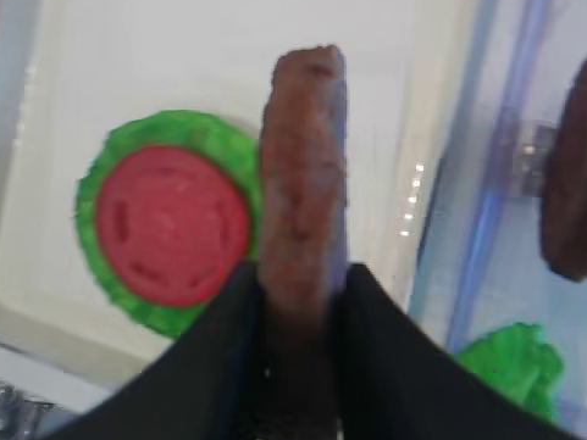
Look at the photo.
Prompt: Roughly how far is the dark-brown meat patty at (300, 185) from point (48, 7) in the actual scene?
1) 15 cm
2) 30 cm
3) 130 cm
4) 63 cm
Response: 2

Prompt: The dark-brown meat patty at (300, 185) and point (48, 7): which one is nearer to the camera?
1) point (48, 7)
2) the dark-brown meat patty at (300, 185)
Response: 2

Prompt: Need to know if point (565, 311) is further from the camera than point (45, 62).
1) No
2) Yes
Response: 1

